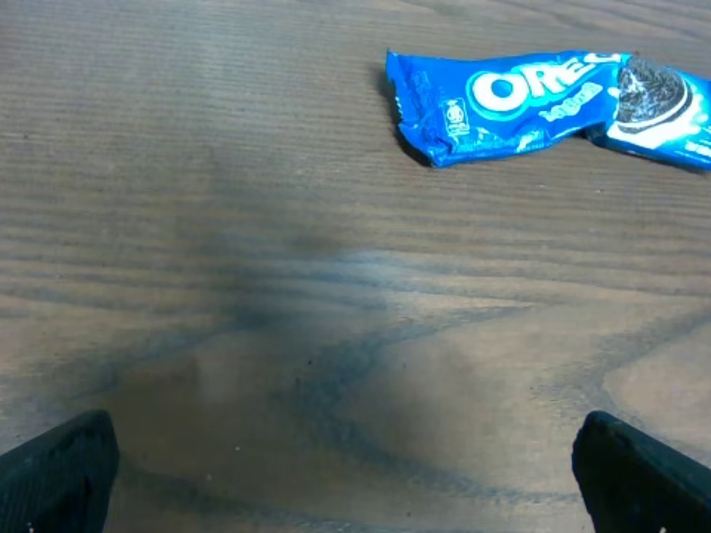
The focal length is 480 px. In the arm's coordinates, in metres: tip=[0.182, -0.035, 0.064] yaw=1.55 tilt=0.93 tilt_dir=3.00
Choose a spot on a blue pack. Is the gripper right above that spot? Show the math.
Blue pack: pixel (485, 108)
Going straight down, the gripper lands at: (300, 466)
Error right in the picture ~ 0.073 m
Error up in the picture ~ 0.149 m
Picture right, in the arm's axes = (cos(yaw), sin(yaw)) = (cos(1.55), sin(1.55)) = (0.021, 1.000)
Picture up, in the arm's axes = (-sin(yaw), cos(yaw)) = (-1.000, 0.021)
Move = error right * picture right + error up * picture up = 0.073 * (0.021, 1.000) + 0.149 * (-1.000, 0.021) = (-0.147, 0.076) m
New position = tip + move = (0.182, -0.035) + (-0.147, 0.076) = (0.035, 0.041) m
Length of the move = sqrt((-0.147)**2 + 0.076**2) = 0.165 m
Lined up (within 0.02 m)? 0.165 >= 0.02, so no
